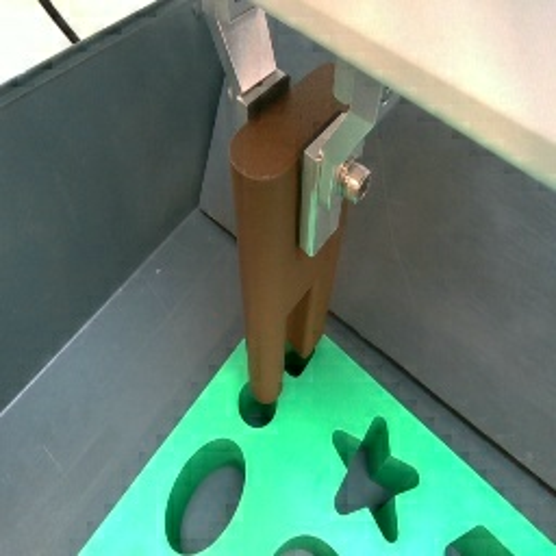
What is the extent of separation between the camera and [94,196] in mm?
284

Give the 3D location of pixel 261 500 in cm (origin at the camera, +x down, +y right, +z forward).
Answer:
(10.1, -0.6, 20.3)

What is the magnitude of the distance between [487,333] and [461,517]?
11.1 centimetres

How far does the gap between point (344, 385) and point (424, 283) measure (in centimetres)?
10.1

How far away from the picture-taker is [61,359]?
292 millimetres

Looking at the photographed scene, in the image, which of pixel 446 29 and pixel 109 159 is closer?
pixel 446 29

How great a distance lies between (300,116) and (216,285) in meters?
0.228

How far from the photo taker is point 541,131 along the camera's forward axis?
0.062 m

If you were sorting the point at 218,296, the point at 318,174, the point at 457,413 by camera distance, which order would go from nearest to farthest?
the point at 318,174, the point at 457,413, the point at 218,296

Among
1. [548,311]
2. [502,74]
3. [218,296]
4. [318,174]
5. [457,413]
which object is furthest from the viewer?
[218,296]

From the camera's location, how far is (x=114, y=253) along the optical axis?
0.313 m

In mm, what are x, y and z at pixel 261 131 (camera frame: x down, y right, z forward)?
(-38, -4, 118)

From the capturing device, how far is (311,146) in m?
0.112

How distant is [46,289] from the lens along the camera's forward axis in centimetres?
27.3

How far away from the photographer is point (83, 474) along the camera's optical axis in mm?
251

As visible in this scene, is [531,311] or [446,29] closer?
[446,29]

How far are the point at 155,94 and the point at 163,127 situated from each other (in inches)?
0.92

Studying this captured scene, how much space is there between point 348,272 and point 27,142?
0.260 m

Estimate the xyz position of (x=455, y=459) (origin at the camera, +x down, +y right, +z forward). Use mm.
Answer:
(88, 119, 218)

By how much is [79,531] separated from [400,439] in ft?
0.741

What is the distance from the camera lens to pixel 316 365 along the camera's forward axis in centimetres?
24.5

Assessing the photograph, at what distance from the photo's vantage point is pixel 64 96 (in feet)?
0.805
